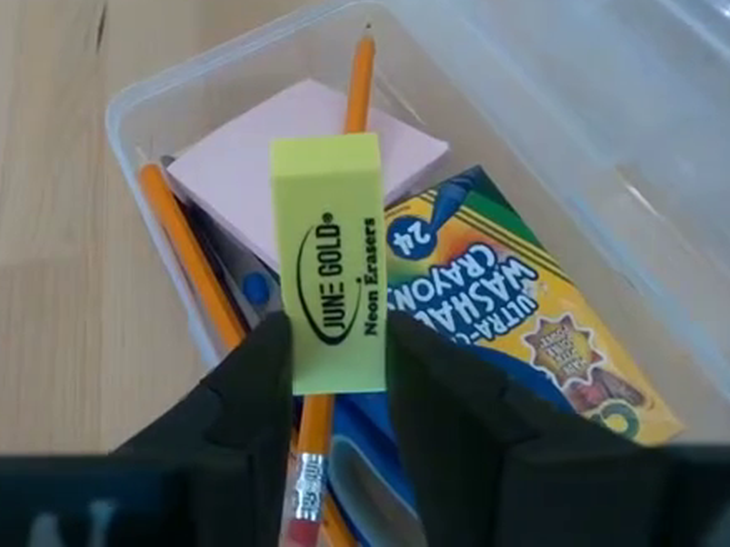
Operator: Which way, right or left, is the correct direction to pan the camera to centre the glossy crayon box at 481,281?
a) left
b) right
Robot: b)
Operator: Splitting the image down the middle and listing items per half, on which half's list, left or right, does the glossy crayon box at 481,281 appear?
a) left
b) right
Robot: b)
